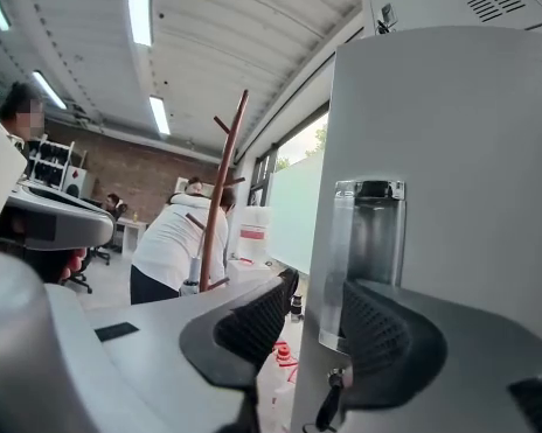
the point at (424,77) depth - 0.07 m
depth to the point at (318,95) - 1.67 m
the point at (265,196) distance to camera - 3.09 m
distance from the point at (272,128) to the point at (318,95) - 1.13 m
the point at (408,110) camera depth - 0.09 m
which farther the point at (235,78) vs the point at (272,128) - The point at (272,128)
